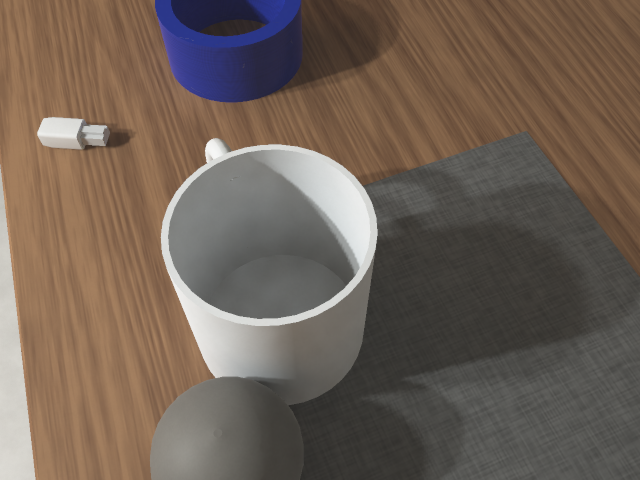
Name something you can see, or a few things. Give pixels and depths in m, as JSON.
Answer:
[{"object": "ball", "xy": [227, 434], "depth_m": 0.252}]

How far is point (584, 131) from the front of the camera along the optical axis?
1.397ft

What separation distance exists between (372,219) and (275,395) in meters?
0.088

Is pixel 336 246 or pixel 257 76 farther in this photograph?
pixel 257 76

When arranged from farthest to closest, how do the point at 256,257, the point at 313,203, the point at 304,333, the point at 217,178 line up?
1. the point at 256,257
2. the point at 313,203
3. the point at 217,178
4. the point at 304,333

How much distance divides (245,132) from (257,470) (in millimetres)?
239

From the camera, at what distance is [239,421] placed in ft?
0.839

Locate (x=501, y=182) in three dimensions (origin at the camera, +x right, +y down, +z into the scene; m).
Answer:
(0.115, -0.036, 0.402)

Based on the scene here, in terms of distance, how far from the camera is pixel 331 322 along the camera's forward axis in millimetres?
260

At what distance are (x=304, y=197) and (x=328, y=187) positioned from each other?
21 mm

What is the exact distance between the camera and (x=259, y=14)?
477 millimetres

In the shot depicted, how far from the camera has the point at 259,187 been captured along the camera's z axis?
0.312 m

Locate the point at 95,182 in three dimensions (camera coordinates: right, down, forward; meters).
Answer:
(-0.142, -0.036, 0.403)

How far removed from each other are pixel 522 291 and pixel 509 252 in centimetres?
2.6

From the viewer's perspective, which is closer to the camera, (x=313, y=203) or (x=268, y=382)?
(x=268, y=382)

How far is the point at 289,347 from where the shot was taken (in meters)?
0.263

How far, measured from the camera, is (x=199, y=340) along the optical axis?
0.296 metres

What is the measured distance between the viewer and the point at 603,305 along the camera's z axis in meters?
0.356
